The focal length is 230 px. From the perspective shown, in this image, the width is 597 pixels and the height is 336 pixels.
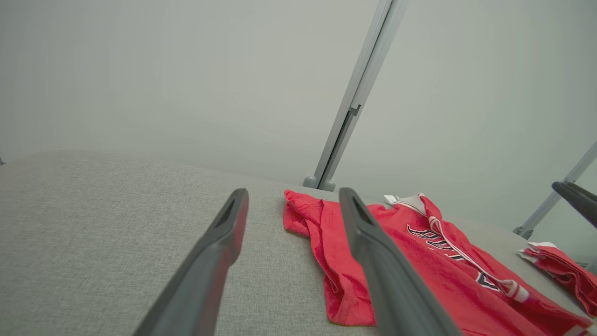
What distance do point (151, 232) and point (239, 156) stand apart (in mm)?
499

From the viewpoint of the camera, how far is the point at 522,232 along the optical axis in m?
1.019

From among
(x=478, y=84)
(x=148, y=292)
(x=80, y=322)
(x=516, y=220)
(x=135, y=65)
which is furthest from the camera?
(x=516, y=220)

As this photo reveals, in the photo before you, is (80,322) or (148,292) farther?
(148,292)

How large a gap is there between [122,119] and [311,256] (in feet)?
2.171

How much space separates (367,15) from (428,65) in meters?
0.226

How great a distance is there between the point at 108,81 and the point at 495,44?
1.061 m

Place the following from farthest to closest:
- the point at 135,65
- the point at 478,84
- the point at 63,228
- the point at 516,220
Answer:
the point at 516,220
the point at 478,84
the point at 135,65
the point at 63,228

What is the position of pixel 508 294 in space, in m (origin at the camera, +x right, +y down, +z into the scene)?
(0.261, 0.143, 0.272)

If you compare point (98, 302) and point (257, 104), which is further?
point (257, 104)

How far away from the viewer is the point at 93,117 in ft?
1.977

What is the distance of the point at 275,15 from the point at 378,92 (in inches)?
13.63

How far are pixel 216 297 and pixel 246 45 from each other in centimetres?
63.3

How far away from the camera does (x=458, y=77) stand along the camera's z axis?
0.663 m

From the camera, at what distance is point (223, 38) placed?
1.819 feet

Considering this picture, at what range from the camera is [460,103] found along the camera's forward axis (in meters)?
0.704

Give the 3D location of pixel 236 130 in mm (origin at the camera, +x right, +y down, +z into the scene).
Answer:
(-183, -144, 673)

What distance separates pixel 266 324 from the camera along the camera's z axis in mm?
187

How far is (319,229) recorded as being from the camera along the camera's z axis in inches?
11.38

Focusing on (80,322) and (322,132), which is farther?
(322,132)

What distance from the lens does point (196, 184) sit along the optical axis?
0.340 meters

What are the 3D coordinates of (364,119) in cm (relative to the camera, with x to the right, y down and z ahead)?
(20.1, -18.4, 69.9)

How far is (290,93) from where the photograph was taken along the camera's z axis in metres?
0.640
